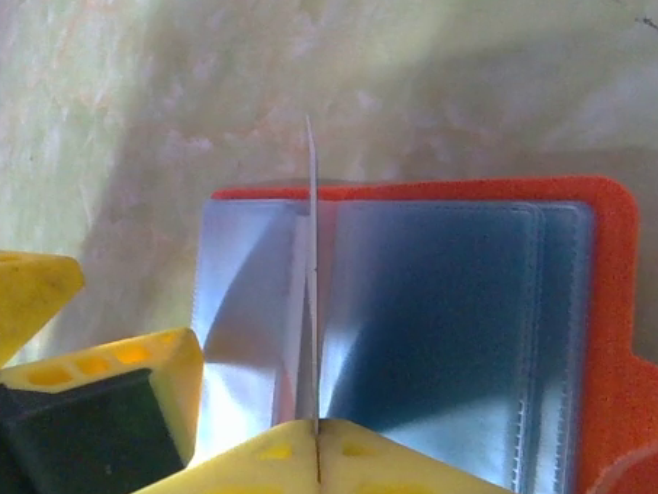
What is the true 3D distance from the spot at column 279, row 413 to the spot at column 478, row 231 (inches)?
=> distance from the spot at column 279, row 413 to the spot at column 478, row 231 is roughly 3.2 inches
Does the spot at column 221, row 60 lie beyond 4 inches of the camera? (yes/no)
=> Yes
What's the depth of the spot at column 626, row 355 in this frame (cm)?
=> Seen from the camera, the spot at column 626, row 355 lies at a depth of 10.3 centimetres.
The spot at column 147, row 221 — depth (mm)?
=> The spot at column 147, row 221 appears at a camera distance of 244 millimetres.
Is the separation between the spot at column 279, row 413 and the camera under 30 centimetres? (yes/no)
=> Yes
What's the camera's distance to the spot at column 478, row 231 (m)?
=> The depth of the spot at column 478, row 231 is 0.121 metres.
